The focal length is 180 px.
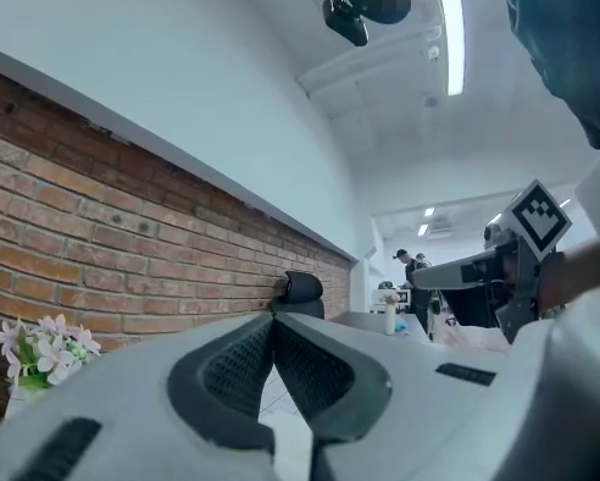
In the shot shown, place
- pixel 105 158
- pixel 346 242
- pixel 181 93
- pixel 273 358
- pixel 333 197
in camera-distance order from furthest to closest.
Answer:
1. pixel 346 242
2. pixel 333 197
3. pixel 181 93
4. pixel 105 158
5. pixel 273 358

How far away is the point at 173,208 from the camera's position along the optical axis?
0.530 metres

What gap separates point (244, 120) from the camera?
0.698m

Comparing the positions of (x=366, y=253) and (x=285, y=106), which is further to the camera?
(x=366, y=253)

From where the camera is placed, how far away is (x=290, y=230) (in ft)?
4.073

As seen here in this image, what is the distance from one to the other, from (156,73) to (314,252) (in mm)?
1473

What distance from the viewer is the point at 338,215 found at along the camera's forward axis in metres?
1.814

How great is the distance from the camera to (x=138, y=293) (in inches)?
15.99

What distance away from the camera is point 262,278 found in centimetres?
93.2

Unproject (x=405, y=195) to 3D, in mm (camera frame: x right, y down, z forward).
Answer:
(1491, -590, 2414)

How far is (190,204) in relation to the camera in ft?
1.946

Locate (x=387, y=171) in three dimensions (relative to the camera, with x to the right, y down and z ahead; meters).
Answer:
(1.377, -1.034, 2.659)

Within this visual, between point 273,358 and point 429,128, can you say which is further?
point 429,128

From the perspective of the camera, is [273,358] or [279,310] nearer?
[273,358]

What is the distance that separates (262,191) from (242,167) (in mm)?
146

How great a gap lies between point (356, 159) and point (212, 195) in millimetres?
2925

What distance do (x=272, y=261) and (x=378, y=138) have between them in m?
2.674

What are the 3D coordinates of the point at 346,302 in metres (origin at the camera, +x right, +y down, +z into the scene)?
(0.600, 0.778, 2.300)

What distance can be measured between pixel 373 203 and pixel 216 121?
2.553 m

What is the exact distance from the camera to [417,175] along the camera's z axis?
2357 millimetres

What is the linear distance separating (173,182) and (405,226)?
21.482 feet

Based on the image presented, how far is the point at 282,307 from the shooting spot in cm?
89.8

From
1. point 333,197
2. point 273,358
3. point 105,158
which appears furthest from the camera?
point 333,197
